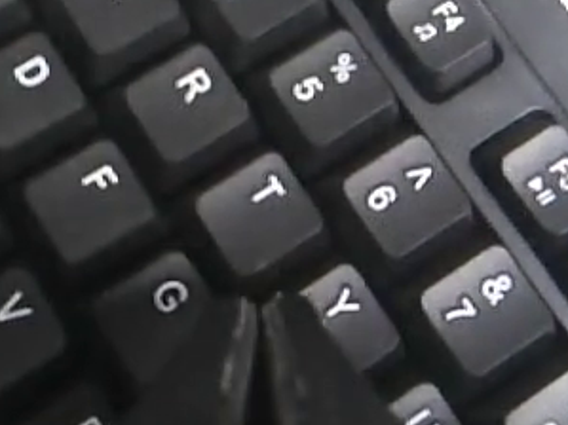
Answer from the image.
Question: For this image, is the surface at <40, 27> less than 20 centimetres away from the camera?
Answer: Yes

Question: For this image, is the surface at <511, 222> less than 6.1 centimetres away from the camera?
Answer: No

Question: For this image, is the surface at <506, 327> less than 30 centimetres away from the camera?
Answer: Yes

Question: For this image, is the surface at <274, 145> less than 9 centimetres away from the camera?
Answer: No

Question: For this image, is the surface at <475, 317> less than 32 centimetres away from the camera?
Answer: Yes

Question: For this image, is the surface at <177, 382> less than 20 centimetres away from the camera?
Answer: Yes

